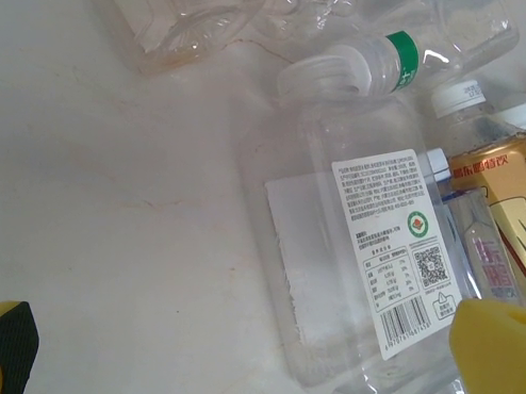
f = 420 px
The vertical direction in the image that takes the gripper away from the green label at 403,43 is down.
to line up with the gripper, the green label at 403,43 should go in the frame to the left.
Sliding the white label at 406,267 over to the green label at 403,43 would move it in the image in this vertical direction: up.
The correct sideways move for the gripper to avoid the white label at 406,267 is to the left.
